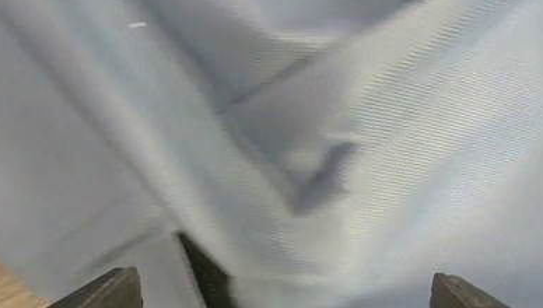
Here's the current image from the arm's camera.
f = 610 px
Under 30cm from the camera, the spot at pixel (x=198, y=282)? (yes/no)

Yes.

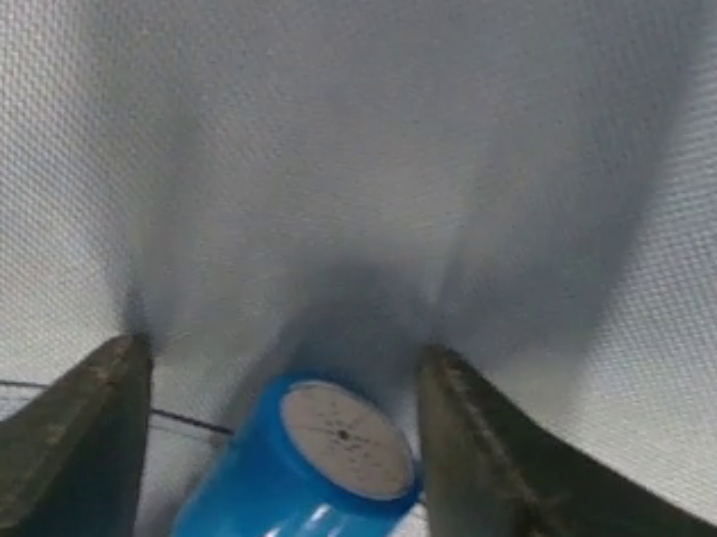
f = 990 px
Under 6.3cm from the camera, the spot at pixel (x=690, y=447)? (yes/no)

No.

